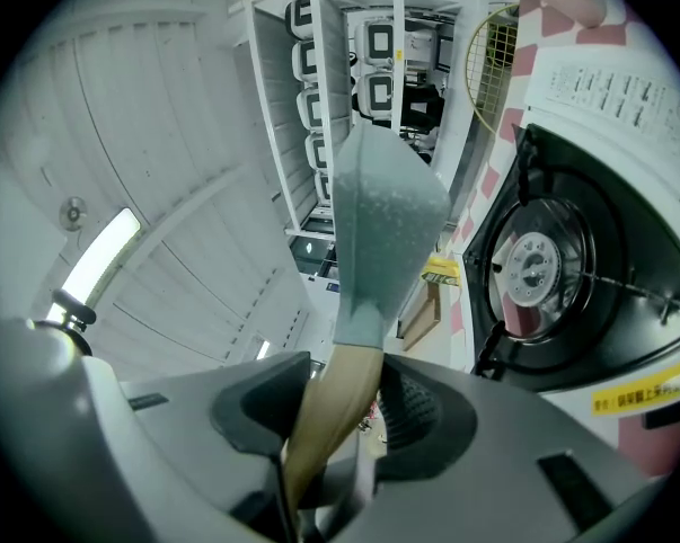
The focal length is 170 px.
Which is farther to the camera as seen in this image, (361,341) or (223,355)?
(223,355)

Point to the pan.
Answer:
[381, 211]

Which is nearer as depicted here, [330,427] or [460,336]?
[330,427]

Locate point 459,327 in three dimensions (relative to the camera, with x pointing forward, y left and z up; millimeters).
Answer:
(332, -275, -129)

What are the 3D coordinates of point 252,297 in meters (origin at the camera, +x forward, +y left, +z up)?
(2.595, 1.435, -0.429)

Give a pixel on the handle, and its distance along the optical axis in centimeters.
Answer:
(336, 403), 6.3 centimeters

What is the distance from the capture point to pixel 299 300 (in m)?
4.197

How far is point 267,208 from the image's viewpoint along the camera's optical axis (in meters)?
2.390

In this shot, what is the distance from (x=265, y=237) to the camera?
2.606 metres

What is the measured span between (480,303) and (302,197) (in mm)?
1684

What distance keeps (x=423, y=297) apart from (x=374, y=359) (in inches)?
109.51

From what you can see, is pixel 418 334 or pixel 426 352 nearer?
pixel 426 352

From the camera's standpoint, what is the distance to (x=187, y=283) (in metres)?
1.471

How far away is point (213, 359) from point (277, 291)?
1654 millimetres

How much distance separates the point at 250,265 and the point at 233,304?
2.086 ft

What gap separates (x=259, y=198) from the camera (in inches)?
86.62

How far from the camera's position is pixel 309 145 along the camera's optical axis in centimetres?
111.1

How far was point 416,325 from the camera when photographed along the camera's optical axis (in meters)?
2.770

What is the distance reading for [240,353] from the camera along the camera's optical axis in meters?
2.259
